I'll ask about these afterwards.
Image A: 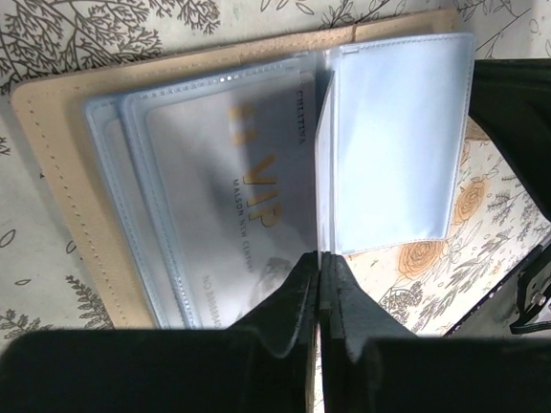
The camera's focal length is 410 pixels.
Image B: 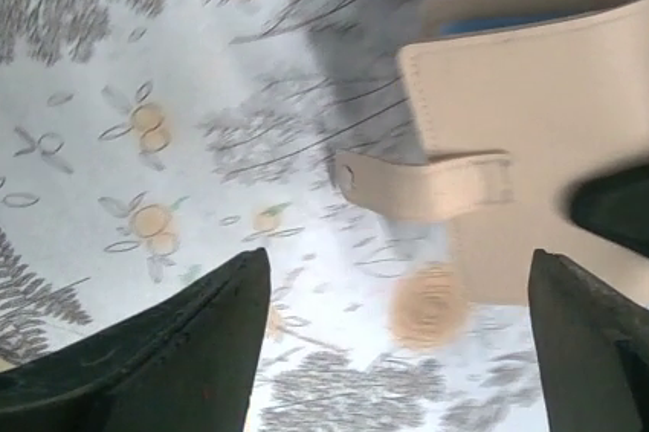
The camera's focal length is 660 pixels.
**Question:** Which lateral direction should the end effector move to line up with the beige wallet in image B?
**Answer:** right

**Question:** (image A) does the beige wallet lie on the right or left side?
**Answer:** left

